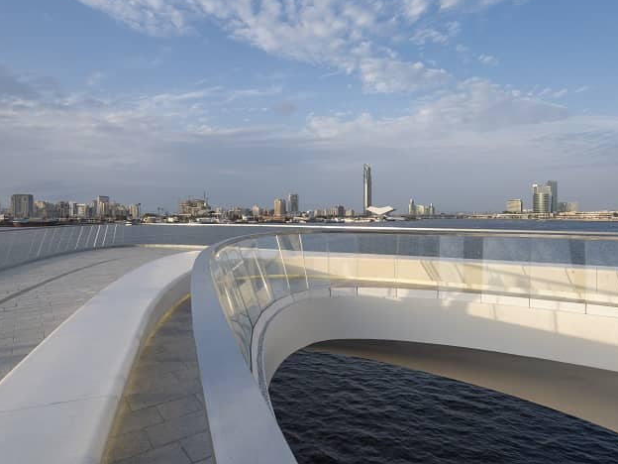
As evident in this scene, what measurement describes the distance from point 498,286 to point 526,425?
17.7ft

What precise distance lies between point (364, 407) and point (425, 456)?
2538mm

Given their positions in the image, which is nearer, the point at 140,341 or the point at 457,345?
the point at 140,341

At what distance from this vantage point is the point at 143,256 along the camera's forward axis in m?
15.1

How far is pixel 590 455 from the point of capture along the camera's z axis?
965 cm

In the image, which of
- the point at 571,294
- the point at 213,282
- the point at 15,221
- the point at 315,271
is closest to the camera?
the point at 213,282

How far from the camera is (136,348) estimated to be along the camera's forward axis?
371cm

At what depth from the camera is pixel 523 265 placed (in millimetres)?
8073

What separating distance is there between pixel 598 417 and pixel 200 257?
28.6 feet

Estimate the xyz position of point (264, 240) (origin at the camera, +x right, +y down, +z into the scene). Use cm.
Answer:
(-80, 18, 732)

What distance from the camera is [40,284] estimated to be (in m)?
8.97

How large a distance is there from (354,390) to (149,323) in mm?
9526

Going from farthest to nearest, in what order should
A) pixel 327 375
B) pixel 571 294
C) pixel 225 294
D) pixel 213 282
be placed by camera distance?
1. pixel 327 375
2. pixel 571 294
3. pixel 225 294
4. pixel 213 282

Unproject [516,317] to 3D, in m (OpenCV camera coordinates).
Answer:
(4.03, 1.69, 7.81)

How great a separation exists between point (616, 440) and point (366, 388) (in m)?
6.79

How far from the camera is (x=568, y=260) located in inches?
306

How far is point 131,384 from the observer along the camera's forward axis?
3.54 metres

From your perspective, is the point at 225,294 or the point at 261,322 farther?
the point at 261,322

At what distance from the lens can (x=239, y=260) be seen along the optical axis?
5.59 m

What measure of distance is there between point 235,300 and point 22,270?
10.5m

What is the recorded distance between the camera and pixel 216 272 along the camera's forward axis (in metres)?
3.87

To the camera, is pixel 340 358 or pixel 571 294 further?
pixel 340 358

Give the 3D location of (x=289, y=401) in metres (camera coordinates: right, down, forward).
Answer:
(-0.59, 5.14, 11.95)
